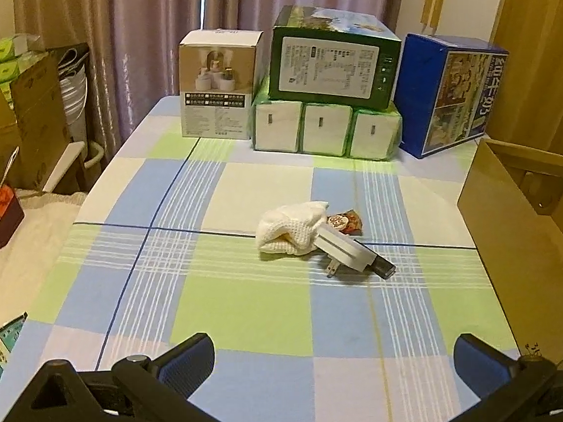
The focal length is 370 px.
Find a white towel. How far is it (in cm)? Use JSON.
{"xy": [285, 229], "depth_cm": 43.0}
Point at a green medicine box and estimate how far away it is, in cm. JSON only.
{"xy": [329, 55], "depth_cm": 51.8}
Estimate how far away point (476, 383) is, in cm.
11.1
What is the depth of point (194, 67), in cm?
53.4
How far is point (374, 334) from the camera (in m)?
0.386
